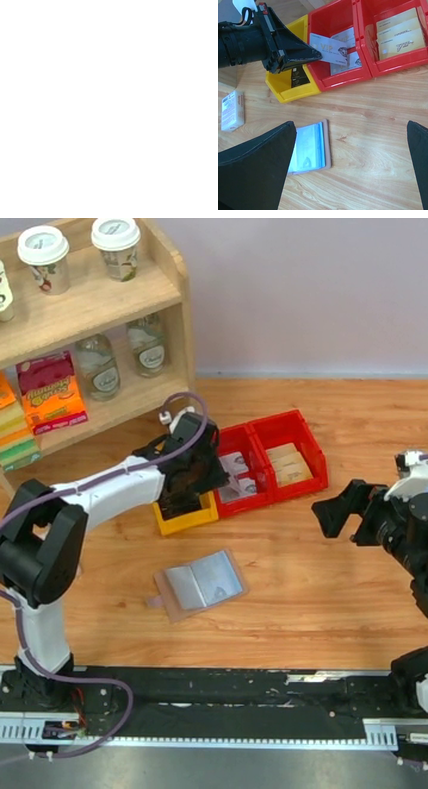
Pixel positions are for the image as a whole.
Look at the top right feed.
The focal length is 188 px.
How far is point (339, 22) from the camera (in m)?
0.45
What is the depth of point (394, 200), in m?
0.31
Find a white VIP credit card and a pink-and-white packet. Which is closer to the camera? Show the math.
White VIP credit card: at (327, 49), depth ≈ 39.2 cm
Pink-and-white packet: at (233, 110), depth ≈ 54.7 cm
Compare the depths: 39.2 < 54.7
Answer: white VIP credit card
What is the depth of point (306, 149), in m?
0.41
